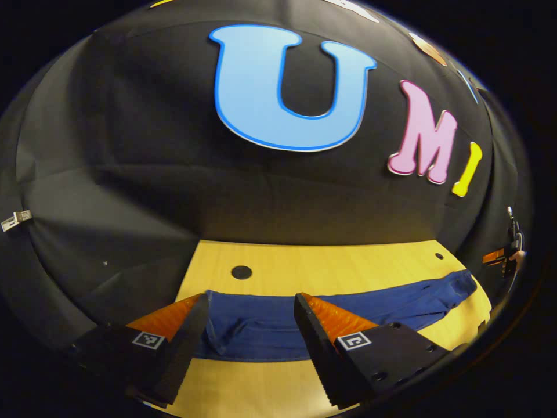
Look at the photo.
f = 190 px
Subtracting the depth of the dark blue denim jeans at <288, 324> from that of the pale wooden table at <324, 263> gives 19.2 centimetres.
In this image, the depth of the spot at <134, 151> is roughly 29.0 centimetres.
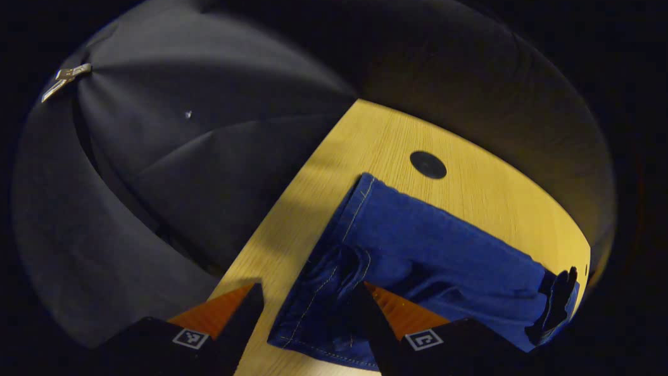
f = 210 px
Subtracting the depth of the cuffs at <352, 216> from that of the wooden table at <475, 193> gives 4.1 centimetres.
In this image, the depth of the blue jeans at <431, 256> is roughly 17.0 centimetres.
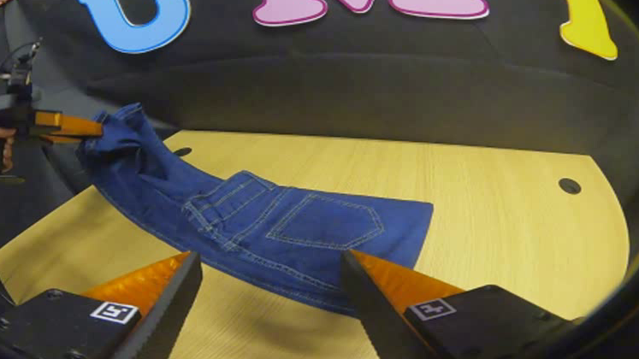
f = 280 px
In this image, the depth of the spot at <336, 79> is roughly 45.9 centimetres.
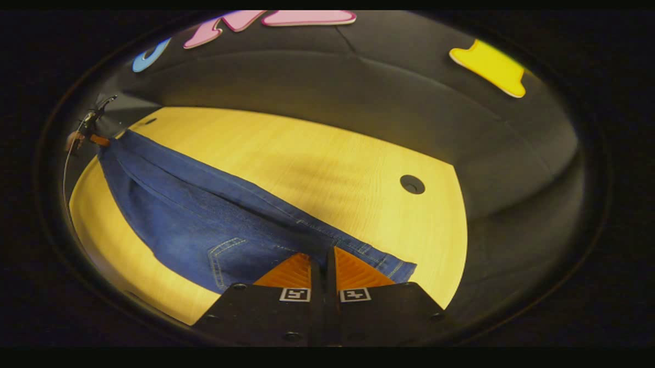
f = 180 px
In this image, the depth of the spot at <340, 225> is roughly 23.6 centimetres.
